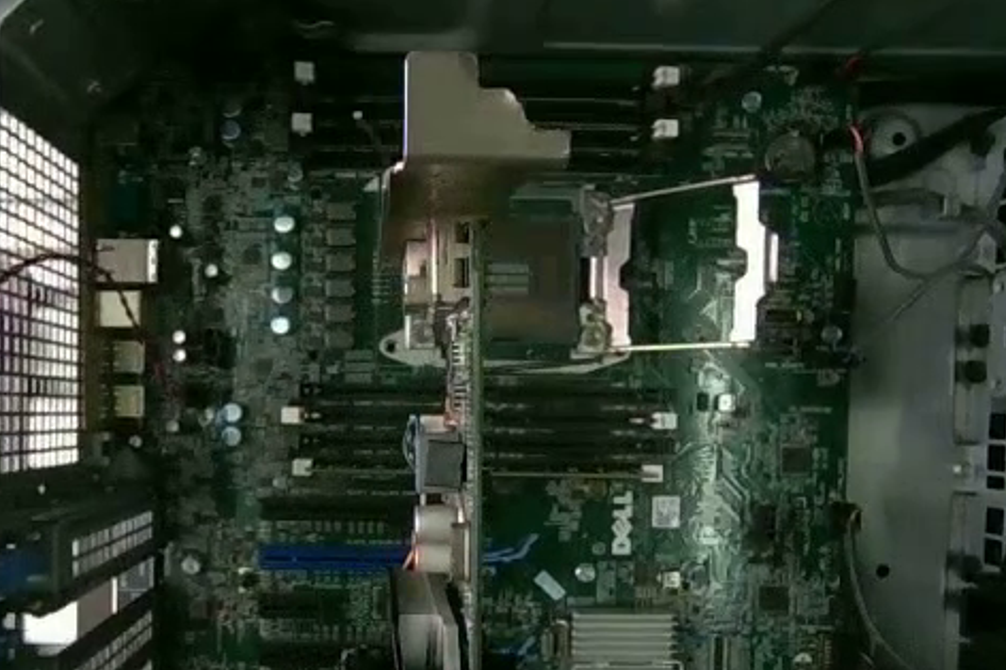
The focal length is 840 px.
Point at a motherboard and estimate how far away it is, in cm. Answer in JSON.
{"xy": [638, 321], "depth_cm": 34.0}
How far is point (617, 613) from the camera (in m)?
0.343
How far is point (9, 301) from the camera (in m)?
0.256
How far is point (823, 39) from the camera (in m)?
0.321
